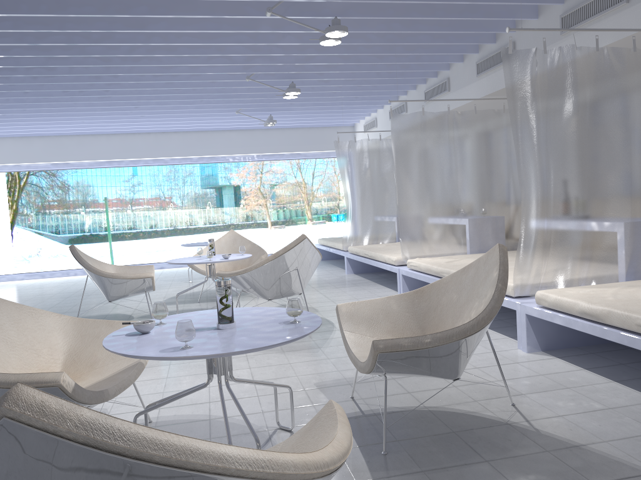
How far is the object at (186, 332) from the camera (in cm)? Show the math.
Endpoints: (185, 319), (185, 349)
Real size ≈ 10.0 cm
Apparent size = 349 − 319 = 30 px
Focal length ≈ 560 px
Depth = focal length × real size ÷ apparent size = 560 × 10.0 ÷ 30 = 186.7 cm
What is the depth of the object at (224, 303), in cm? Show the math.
Endpoints: (224, 278), (226, 328)
Real size ≈ 19.5 cm
Apparent size = √((226 − 224)² + (328 − 278)²) = 50 px
Depth = focal length × real size ÷ apparent size = 560 × 19.5 ÷ 50 = 218.4 cm
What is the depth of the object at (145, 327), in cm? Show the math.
Endpoints: (133, 327), (155, 325)
Real size ≈ 8.4 cm
Apparent size = √((155 − 133)² + (327 − 325)²) = 22 px
Depth = focal length × real size ÷ apparent size = 560 × 8.4 ÷ 22 = 213.8 cm
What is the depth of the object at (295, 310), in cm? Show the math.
Endpoints: (295, 297), (295, 323)
Real size ≈ 10.1 cm
Apparent size = 323 − 297 = 26 px
Depth = focal length × real size ÷ apparent size = 560 × 10.1 ÷ 26 = 217.5 cm
